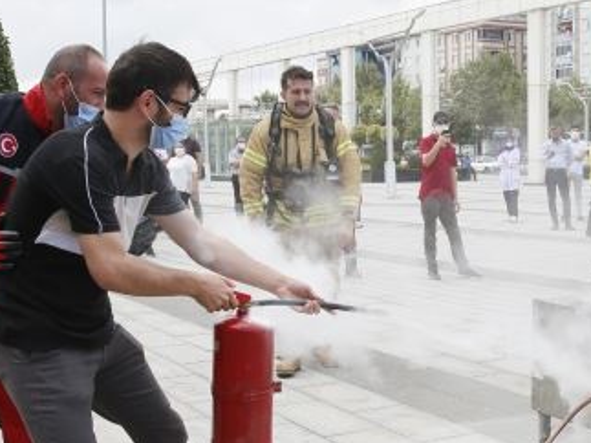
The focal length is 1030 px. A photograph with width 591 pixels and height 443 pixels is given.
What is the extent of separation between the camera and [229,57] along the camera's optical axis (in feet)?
183

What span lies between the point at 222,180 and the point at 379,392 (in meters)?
42.0

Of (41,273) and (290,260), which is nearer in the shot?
(41,273)

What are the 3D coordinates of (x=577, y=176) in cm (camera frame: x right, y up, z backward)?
(547, 87, -1971)

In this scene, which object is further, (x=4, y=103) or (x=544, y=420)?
(x=544, y=420)

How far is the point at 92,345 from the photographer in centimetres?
299

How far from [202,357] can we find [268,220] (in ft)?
4.01

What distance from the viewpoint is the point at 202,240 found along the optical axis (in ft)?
11.2

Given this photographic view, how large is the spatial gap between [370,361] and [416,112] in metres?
71.2

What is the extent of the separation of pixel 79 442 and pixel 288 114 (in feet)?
13.0

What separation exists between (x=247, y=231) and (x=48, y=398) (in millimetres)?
4180

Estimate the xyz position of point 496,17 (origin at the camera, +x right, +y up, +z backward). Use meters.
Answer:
(7.28, 7.38, -36.96)

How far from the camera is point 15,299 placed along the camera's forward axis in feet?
9.63

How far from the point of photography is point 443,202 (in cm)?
1150

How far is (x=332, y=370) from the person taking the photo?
6.66 metres

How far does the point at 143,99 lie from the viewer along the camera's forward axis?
2.90 meters

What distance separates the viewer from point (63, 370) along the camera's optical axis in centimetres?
292

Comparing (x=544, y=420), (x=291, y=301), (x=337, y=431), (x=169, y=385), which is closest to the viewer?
(x=291, y=301)

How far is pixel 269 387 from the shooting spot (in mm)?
3308

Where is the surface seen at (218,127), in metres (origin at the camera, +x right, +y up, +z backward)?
(-3.38, 4.17, -46.16)

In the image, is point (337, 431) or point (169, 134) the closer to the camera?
point (169, 134)

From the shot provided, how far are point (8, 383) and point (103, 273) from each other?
47 cm

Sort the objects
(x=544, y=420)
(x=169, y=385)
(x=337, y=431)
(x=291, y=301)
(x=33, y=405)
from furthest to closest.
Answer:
(x=169, y=385), (x=337, y=431), (x=544, y=420), (x=291, y=301), (x=33, y=405)
